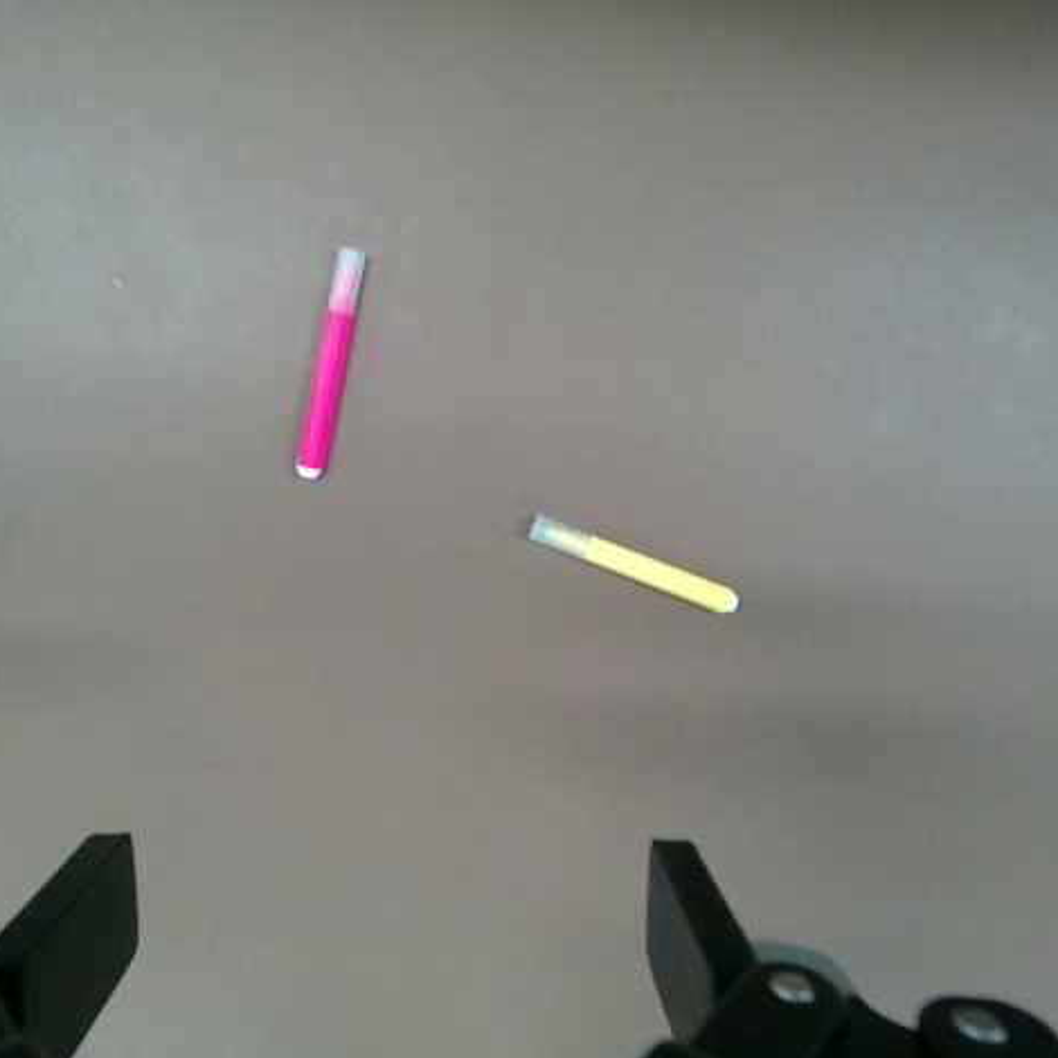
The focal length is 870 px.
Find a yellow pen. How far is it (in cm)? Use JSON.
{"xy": [622, 561], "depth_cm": 52.8}
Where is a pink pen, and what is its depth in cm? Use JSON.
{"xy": [332, 359], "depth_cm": 50.7}
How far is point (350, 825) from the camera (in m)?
0.563
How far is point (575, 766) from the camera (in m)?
0.555
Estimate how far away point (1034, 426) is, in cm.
51.7
